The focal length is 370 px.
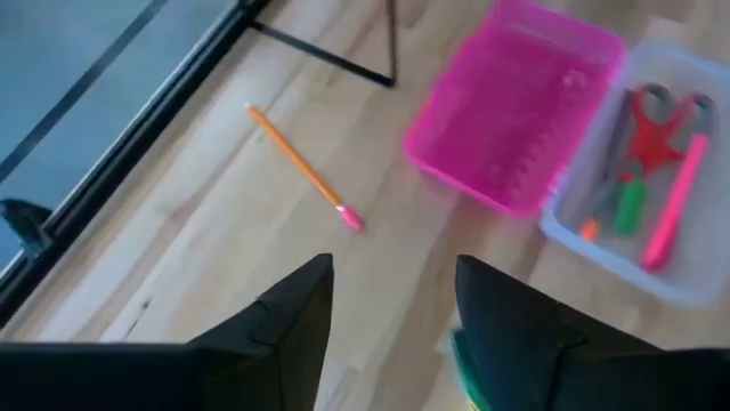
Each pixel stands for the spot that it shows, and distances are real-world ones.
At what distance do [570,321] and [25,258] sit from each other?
0.474m

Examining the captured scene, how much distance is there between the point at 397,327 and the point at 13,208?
410 millimetres

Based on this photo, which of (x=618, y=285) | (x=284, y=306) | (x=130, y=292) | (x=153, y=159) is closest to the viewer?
(x=284, y=306)

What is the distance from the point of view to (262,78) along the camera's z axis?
16.64 inches

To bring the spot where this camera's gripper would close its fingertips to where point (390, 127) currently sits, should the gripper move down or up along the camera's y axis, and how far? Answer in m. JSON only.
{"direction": "up", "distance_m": 0.105}

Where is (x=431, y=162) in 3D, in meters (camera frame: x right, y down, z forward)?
(0.064, -0.046, 0.368)

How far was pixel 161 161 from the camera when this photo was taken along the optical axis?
397mm

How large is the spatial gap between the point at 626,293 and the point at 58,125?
188.2 cm

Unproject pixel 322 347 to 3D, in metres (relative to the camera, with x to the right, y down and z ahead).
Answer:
(-0.011, 0.034, 0.090)

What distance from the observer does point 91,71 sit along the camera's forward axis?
4.958 ft

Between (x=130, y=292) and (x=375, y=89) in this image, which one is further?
(x=375, y=89)

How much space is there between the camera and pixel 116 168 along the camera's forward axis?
387mm

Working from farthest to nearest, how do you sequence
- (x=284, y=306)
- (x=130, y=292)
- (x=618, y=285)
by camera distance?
(x=130, y=292) > (x=618, y=285) > (x=284, y=306)

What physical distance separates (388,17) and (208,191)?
28.7cm

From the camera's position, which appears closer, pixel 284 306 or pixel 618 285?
pixel 284 306

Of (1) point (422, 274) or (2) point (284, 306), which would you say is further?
(1) point (422, 274)

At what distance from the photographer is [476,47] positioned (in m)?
0.407

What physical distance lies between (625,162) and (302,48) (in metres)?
0.360

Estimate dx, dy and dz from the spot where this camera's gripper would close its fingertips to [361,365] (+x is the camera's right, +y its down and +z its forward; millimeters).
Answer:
(-16, 115, 204)

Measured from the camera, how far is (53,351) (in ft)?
0.112

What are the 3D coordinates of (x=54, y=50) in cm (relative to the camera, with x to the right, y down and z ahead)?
(-133.5, -67.2, 155.6)

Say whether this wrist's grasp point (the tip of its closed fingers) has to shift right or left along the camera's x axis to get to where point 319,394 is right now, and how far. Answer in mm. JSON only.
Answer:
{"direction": "left", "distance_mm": 50}

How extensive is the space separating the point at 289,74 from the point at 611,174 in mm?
348

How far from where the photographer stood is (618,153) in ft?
1.135

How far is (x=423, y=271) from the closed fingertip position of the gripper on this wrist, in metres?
0.233

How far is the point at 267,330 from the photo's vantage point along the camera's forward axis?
0.062 meters

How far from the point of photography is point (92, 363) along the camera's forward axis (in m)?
0.034
